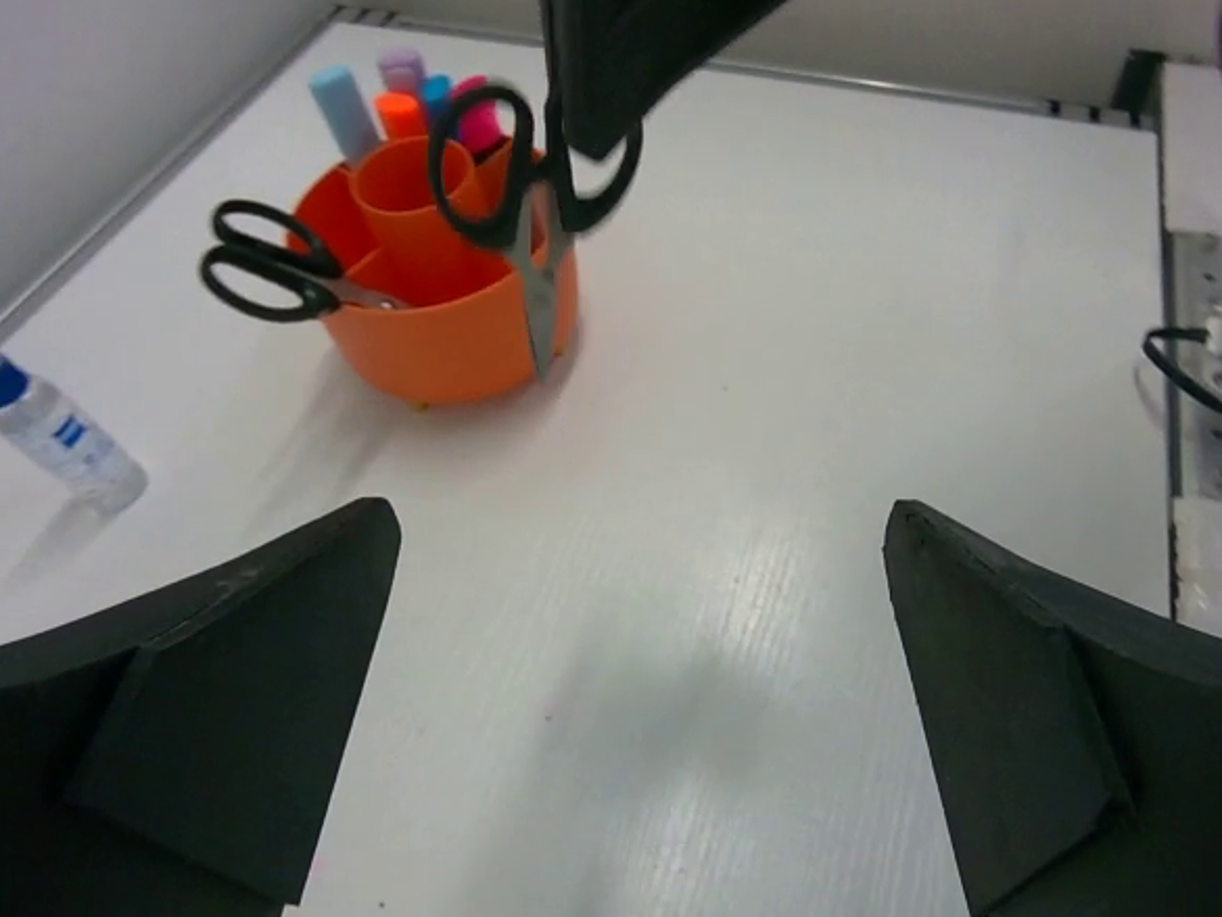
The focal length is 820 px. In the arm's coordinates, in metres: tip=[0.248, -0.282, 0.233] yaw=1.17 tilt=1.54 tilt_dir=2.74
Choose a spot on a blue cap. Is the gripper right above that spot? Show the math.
Blue cap: pixel (9, 379)
Spot straight below the gripper: (693, 811)
Gap right in the picture ~ -0.304 m
Gap up in the picture ~ 0.164 m
Picture right, in the arm's axes = (cos(yaw), sin(yaw)) = (cos(1.17), sin(1.17)) = (0.390, 0.921)
Picture up, in the arm's axes = (-sin(yaw), cos(yaw)) = (-0.921, 0.390)
Move = gap right * picture right + gap up * picture up = -0.304 * (0.390, 0.921) + 0.164 * (-0.921, 0.390) = (-0.270, -0.216) m
Target = tip + move = (0.248, -0.282) + (-0.270, -0.216) = (-0.022, -0.498) m
Length of the move = sqrt((-0.270)**2 + (-0.216)**2) = 0.346 m
Lined up (within 0.02 m)? 0.346 >= 0.02, so no
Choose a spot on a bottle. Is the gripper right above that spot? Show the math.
Bottle: pixel (47, 427)
Spot straight below the gripper: (693, 811)
Gap right in the picture ~ -0.303 m
Gap up in the picture ~ 0.158 m
Picture right, in the arm's axes = (cos(yaw), sin(yaw)) = (cos(1.17), sin(1.17)) = (0.390, 0.921)
Picture up, in the arm's axes = (-sin(yaw), cos(yaw)) = (-0.921, 0.390)
Move = gap right * picture right + gap up * picture up = -0.303 * (0.390, 0.921) + 0.158 * (-0.921, 0.390) = (-0.264, -0.217) m
Target = tip + move = (0.248, -0.282) + (-0.264, -0.217) = (-0.016, -0.499) m
Length of the move = sqrt((-0.264)**2 + (-0.217)**2) = 0.342 m
Lined up (within 0.02 m)? 0.342 >= 0.02, so no
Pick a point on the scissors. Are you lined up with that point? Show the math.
Scissors: pixel (312, 274)
Spot straight below the gripper: (693, 811)
Gap right in the picture ~ -0.174 m
Gap up in the picture ~ 0.217 m
Picture right, in the arm's axes = (cos(yaw), sin(yaw)) = (cos(1.17), sin(1.17)) = (0.390, 0.921)
Picture up, in the arm's axes = (-sin(yaw), cos(yaw)) = (-0.921, 0.390)
Move = gap right * picture right + gap up * picture up = -0.174 * (0.390, 0.921) + 0.217 * (-0.921, 0.390) = (-0.268, -0.076) m
Target = tip + move = (0.248, -0.282) + (-0.268, -0.076) = (-0.020, -0.358) m
Length of the move = sqrt((-0.268)**2 + (-0.076)**2) = 0.279 m
Lined up (within 0.02 m)? 0.279 >= 0.02, so no
